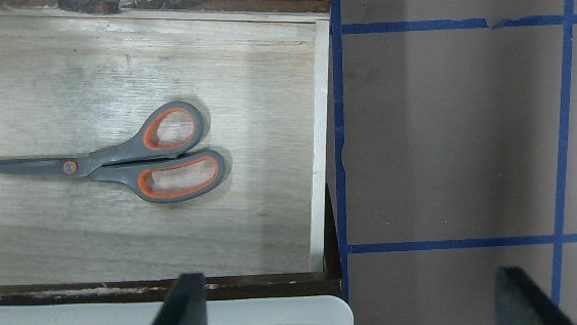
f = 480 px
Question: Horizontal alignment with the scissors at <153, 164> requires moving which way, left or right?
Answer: left

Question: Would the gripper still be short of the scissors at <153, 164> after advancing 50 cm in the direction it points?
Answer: No

